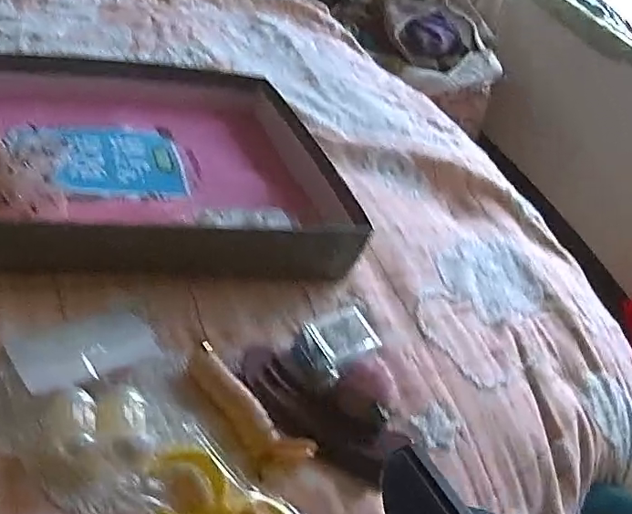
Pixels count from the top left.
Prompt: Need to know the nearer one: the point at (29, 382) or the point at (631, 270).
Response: point at (29, 382)

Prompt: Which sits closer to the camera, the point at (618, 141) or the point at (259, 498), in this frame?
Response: point at (259, 498)

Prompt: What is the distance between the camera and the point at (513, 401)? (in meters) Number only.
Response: 0.377

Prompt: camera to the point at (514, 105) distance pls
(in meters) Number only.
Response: 1.863

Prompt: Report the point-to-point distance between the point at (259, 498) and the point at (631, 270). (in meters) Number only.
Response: 1.727

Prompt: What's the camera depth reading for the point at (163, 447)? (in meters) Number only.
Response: 0.244

